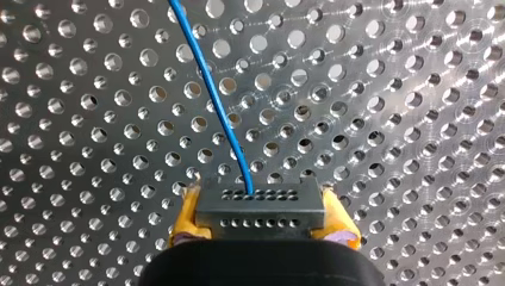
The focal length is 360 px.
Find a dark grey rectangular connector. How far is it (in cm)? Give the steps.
Location: (275, 213)
Edge pixels: (196, 209), (323, 208)
Size in pixels = sqrt((323 - 196)**2 + (209 - 208)**2) = 127 px
True size ~ 4.0 cm
Distance from the camera = focal length * true size / size in pixels = 360 * 4.0 / 127 = 11.3 cm
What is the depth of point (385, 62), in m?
0.192
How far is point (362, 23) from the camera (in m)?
0.185
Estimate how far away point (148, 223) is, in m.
0.235
